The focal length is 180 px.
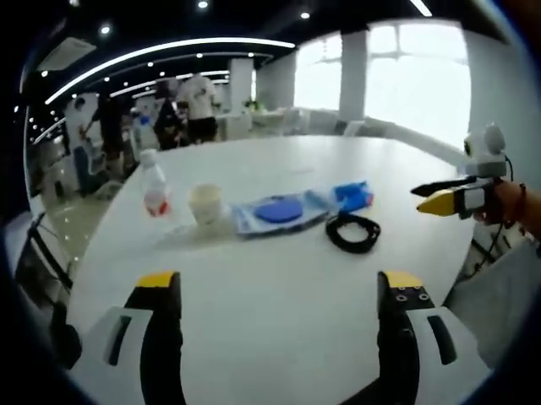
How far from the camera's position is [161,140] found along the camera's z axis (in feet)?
6.717

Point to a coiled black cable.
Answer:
(352, 232)

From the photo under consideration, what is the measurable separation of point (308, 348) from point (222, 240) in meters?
0.236

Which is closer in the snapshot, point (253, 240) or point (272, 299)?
point (272, 299)

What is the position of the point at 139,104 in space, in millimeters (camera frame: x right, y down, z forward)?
(-4285, -2925, 3757)

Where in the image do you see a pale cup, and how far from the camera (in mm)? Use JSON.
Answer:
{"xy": [205, 202], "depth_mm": 287}

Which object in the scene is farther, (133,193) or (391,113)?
(391,113)

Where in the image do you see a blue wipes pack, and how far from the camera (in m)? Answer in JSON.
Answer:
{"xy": [353, 195], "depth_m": 0.448}

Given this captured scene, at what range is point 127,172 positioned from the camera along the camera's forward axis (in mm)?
2453

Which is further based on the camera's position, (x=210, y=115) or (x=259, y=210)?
(x=210, y=115)

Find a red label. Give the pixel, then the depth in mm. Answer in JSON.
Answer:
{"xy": [157, 206], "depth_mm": 258}

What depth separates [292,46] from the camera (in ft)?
10.826

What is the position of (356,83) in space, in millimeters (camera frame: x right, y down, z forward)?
(1340, -1958, 2407)

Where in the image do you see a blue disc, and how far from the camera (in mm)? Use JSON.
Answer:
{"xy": [277, 211], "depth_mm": 385}

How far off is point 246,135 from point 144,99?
4220mm

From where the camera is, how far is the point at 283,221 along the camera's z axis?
360mm

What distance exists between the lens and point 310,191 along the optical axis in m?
0.448

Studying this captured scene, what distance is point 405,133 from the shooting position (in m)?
1.917

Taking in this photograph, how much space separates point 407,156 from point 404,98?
156.9cm

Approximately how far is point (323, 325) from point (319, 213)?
23.8 centimetres

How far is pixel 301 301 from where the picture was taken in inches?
8.56

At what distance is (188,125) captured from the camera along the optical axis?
2254 mm

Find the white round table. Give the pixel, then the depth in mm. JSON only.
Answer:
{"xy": [279, 286], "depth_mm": 240}
